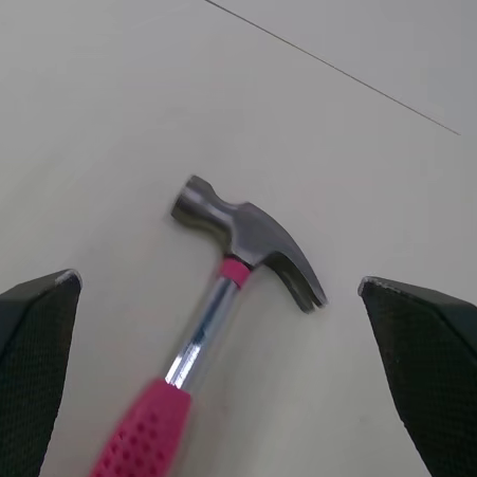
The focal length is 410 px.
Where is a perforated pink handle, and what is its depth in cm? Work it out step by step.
Position in the image: (128, 475)
Endpoints: (110, 439), (168, 468)
Size in pixels = √((168 − 110)² + (468 − 439)²) = 65 px
Actual size ≈ 2.0 cm
Depth = focal length × actual size / size in pixels = 410 × 2.0 / 65 = 12.6 cm
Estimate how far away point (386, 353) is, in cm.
8.9
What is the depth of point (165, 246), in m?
0.16
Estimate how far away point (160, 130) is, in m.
0.18
